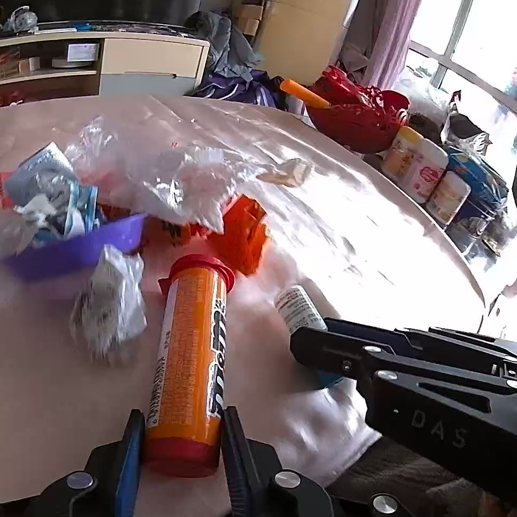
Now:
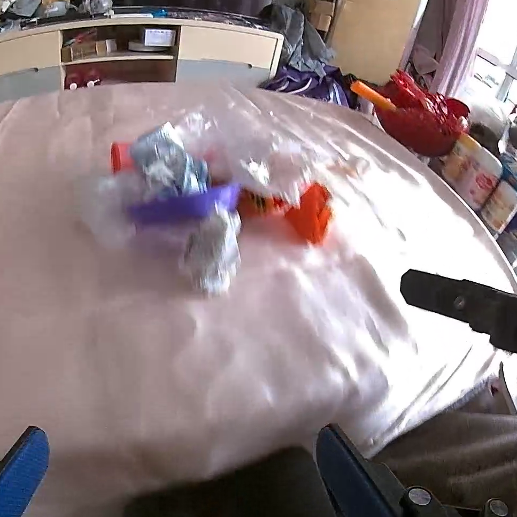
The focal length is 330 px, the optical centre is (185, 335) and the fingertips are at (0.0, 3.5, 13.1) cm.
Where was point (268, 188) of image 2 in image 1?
[180, 213]
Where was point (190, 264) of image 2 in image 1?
[83, 329]
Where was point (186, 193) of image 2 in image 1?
[67, 235]
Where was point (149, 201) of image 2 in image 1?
[23, 250]
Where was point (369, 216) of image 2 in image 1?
[311, 229]
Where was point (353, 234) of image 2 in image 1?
[295, 254]
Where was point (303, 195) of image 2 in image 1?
[227, 216]
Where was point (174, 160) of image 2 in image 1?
[58, 190]
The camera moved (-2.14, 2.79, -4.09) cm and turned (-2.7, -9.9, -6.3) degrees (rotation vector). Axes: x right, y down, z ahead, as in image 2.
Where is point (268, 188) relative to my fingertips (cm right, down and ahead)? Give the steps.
Match in image 1: (180, 213)
Lens distortion: too large to triangulate
Depth: about 18.5 cm
Right of the camera: about 5.1 cm
Down from the camera: about -9.1 cm
From the fingertips = (right, down, depth) - fingertips = (5.1, -9.1, 18.5) - (0.0, 3.5, 13.1) = (5.1, -12.6, 5.4) cm
Between the fingers? no
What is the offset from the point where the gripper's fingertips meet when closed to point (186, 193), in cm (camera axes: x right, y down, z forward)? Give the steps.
Match in image 1: (67, 235)
Lens distortion: too large to triangulate
Depth: about 17.0 cm
Right of the camera: about 0.1 cm
Down from the camera: about -7.8 cm
From the fingertips = (right, down, depth) - fingertips = (0.1, -7.8, 17.0) - (0.0, 3.5, 13.1) = (0.1, -11.3, 3.9) cm
Between the fingers? no
